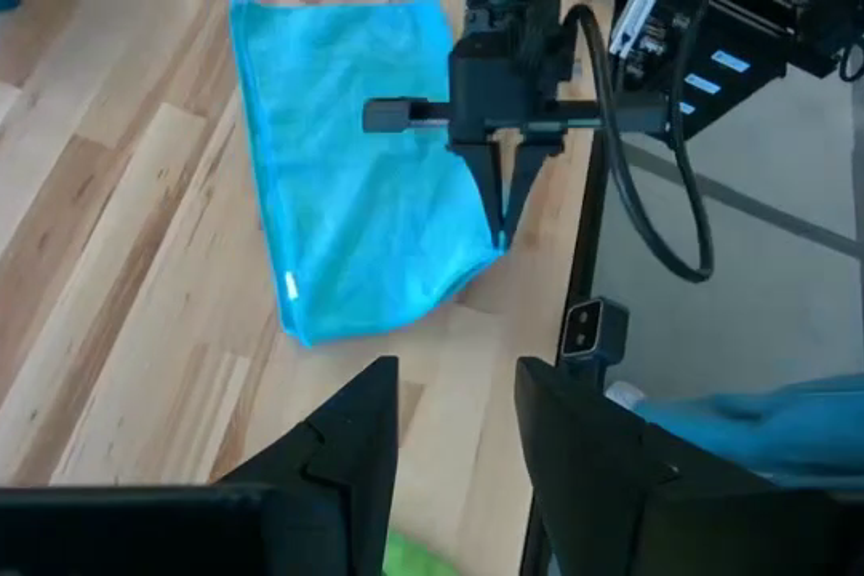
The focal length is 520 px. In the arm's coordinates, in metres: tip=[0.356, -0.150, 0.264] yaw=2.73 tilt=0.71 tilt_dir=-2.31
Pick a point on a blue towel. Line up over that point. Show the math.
Blue towel: at (373, 218)
Spot straight below the gripper: (328, 438)
Offset right in the picture ~ 0.024 m
Offset up in the picture ~ 0.167 m
Picture right, in the arm's axes = (cos(yaw), sin(yaw)) = (cos(2.73), sin(2.73)) = (-0.916, 0.400)
Picture up, in the arm's axes = (-sin(yaw), cos(yaw)) = (-0.400, -0.916)
Move = offset right * picture right + offset up * picture up = 0.024 * (-0.916, 0.400) + 0.167 * (-0.400, -0.916) = (-0.089, -0.143) m
Target = tip + move = (0.356, -0.150) + (-0.089, -0.143) = (0.267, -0.293) m
Length of the move = sqrt((-0.089)**2 + (-0.143)**2) = 0.168 m
Lined up before the move (within 0.02 m)? 0.168 >= 0.02, so no
